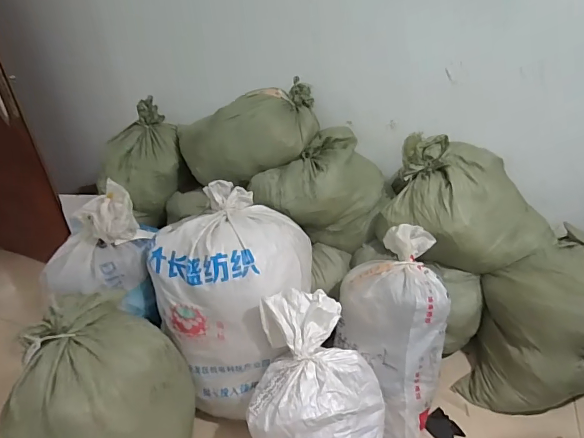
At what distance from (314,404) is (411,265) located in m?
0.513

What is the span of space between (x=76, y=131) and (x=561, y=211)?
92.81 inches

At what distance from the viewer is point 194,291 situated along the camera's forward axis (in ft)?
4.079

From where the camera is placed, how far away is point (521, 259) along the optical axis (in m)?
1.334

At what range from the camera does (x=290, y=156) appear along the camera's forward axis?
157.4 cm

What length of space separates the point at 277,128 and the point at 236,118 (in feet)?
0.506

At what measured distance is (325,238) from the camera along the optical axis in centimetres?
157.2

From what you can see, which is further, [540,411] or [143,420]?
[540,411]

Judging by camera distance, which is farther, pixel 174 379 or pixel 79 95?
pixel 79 95

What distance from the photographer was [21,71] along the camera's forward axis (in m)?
1.992

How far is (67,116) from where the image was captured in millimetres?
2124

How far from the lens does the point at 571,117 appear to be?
1.587 meters

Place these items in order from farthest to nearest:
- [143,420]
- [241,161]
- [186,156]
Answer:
[186,156], [241,161], [143,420]

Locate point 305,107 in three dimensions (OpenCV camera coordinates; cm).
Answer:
(5.4, -44.2, 162.4)

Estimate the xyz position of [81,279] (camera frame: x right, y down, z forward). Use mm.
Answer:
(-656, 190, 1342)

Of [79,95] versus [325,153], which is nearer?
[325,153]

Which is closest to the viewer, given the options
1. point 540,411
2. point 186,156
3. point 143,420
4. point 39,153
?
point 143,420

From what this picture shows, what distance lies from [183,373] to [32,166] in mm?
1501

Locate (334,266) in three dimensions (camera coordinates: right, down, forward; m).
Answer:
(0.162, 0.179, 1.528)

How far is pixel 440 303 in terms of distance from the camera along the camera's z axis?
1.192 meters

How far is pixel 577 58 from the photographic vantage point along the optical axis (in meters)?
1.500

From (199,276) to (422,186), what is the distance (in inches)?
31.93

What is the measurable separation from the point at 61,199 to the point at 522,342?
2.177 metres
